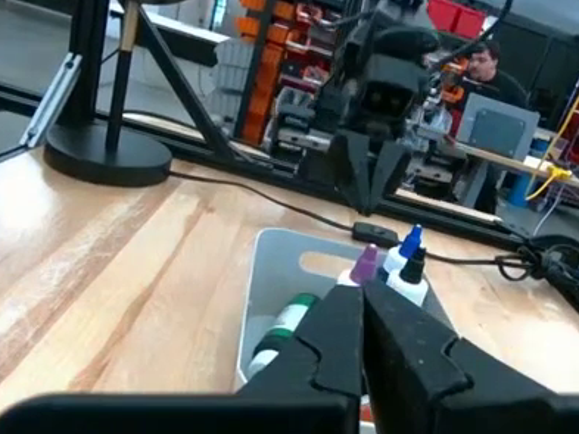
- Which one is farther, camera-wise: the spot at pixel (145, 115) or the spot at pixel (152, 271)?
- the spot at pixel (145, 115)
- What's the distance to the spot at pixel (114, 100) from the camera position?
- 2.0ft
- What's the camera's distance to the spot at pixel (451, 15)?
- 6.7ft
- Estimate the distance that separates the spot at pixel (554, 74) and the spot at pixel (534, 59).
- 0.6ft
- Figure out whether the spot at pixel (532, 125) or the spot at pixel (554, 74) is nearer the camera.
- the spot at pixel (532, 125)
